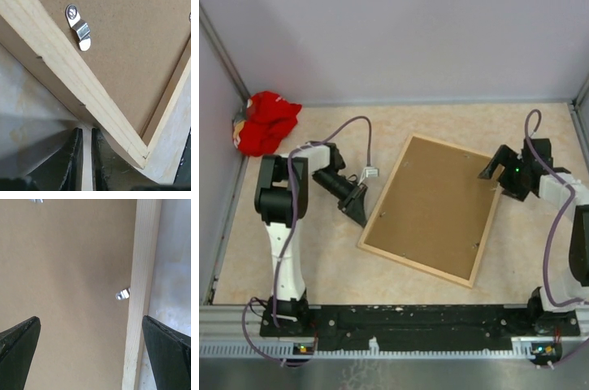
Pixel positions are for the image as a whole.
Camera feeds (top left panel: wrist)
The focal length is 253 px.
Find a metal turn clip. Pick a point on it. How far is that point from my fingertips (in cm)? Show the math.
Where the fingertips would meet: pixel (87, 136), depth ≈ 14.9 cm
Metal turn clip: pixel (78, 25), depth ≈ 12.3 cm
Forward = object depth - fingertip depth = 12.3 - 14.9 = -2.6 cm
Right of the fingertips ≈ -0.4 cm
Down from the fingertips ≈ -5.7 cm
Total distance = sqrt(forward^2 + right^2 + down^2) = sqrt((-2.6)^2 + (-0.4)^2 + (-5.7)^2) = 6.3 cm
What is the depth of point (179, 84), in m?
0.211
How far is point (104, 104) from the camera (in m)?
0.134
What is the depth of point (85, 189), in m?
0.176
